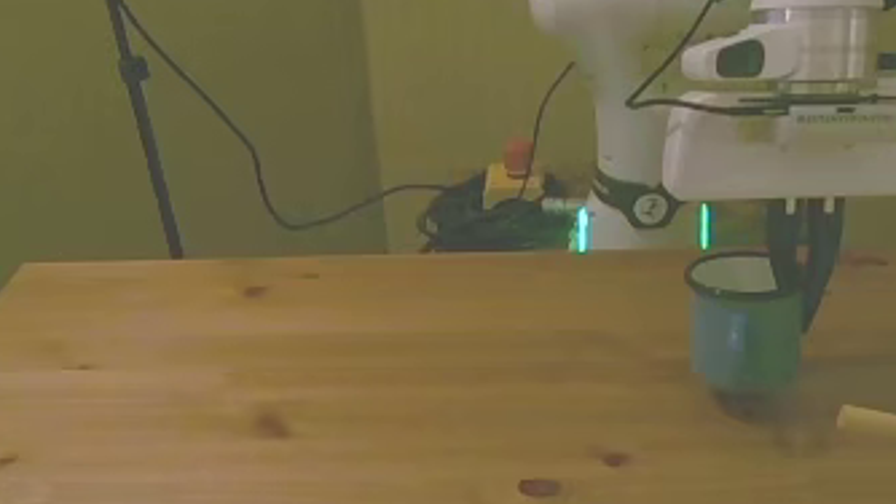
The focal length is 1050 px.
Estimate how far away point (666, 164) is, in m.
0.73
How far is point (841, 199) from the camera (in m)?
0.73
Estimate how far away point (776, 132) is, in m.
0.72
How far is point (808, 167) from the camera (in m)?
0.72
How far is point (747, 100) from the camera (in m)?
0.70
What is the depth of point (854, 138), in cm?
71.7
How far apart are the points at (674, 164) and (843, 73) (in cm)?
12.1
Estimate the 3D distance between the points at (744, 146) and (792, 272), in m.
0.10
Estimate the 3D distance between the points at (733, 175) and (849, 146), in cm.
8.0
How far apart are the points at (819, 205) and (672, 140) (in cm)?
11.5
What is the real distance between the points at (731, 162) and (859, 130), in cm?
9.0
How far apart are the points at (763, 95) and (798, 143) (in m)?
0.04
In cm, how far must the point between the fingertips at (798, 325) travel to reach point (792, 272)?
4.5
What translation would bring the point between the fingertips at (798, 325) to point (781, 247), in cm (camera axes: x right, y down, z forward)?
-1.9, -5.5, -2.7
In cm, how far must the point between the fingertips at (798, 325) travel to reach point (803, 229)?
7.4
